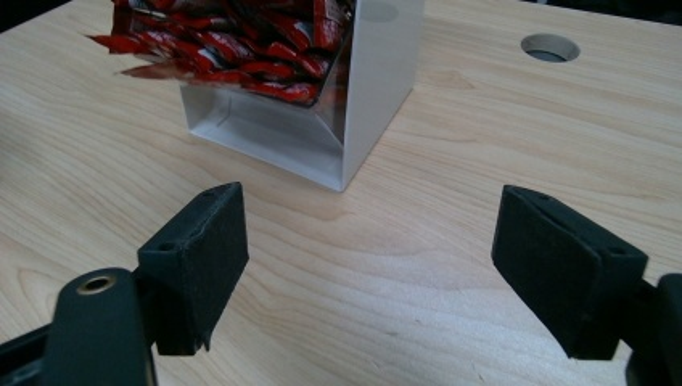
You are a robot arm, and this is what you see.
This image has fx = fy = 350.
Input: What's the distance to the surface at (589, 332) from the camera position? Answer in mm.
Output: 69 millimeters
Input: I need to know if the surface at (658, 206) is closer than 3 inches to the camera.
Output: no
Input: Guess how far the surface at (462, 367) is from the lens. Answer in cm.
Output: 16.1 centimeters
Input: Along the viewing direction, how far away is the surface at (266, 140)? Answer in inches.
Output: 10.2 inches
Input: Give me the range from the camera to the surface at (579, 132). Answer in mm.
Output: 249 millimeters
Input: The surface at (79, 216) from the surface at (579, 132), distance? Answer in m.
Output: 0.349 meters
